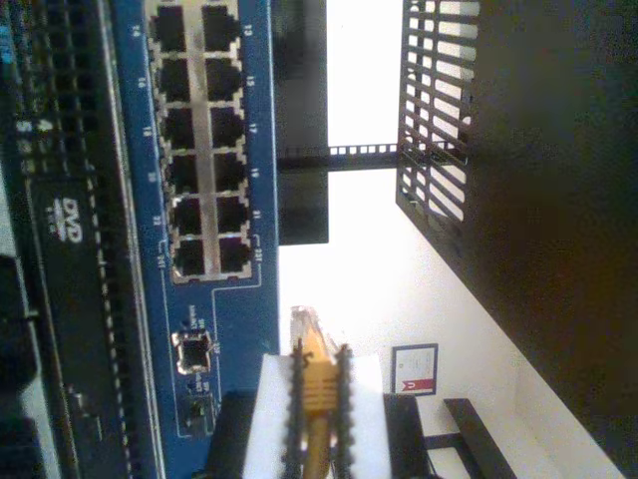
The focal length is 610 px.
### Length of the straight line joining pixel (598, 353) and the blue network switch near (204, 139) (inches)? A rough figure will do. Leave out the unit.
9

### Estimate how far from the lens pixel (508, 438) is. Measure in inches. A rough figure will do. Leave out the unit.
164

### Camera-to-blue network switch near (204, 139) range (inches)? A rough figure will do. Leave out the unit.
7

### what is distance of pixel (104, 398) to the camera
Measure in inches. A rough figure will do. Leave out the unit.
8

### What's the spatial distance between pixel (575, 370) and pixel (61, 85) (inches)? A rough figure will do. Leave out the unit.
11

